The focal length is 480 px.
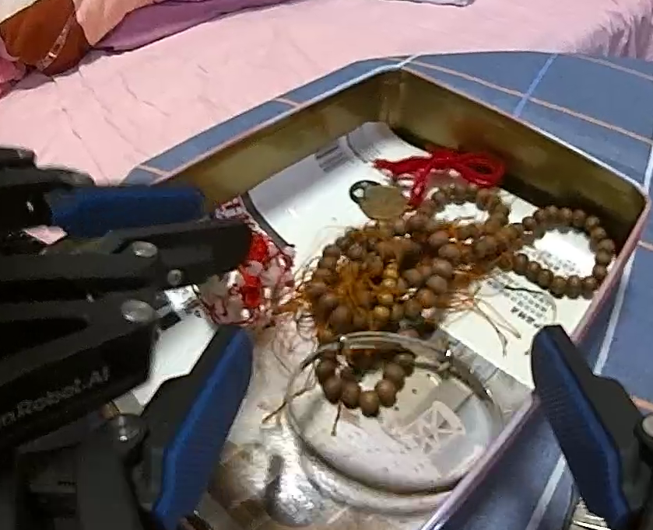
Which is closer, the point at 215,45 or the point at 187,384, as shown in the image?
the point at 187,384

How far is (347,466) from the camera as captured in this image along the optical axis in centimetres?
14.9

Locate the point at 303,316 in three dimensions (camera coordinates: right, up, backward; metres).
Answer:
(-0.009, -0.021, -0.189)

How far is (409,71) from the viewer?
0.752 ft

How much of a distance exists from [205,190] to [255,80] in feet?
1.588

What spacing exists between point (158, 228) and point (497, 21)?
0.834 metres

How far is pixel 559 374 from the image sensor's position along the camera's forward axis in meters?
0.092

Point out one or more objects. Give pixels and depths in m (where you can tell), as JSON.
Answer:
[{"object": "medallion", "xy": [381, 201], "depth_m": 0.229}, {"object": "metal tin", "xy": [626, 214], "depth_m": 0.175}, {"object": "silver bangle", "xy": [401, 416]}]

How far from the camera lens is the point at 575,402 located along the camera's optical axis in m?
0.082

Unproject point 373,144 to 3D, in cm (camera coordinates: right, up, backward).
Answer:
(2.6, 6.6, -25.6)

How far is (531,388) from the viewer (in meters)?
0.160

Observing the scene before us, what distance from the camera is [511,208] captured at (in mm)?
214

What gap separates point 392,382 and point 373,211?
3.53 inches

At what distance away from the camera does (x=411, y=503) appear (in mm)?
139

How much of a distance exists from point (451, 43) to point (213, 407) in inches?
28.89

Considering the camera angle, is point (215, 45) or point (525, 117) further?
point (215, 45)

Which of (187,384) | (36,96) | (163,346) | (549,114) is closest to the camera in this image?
(187,384)

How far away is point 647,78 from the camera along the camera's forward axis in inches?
11.29
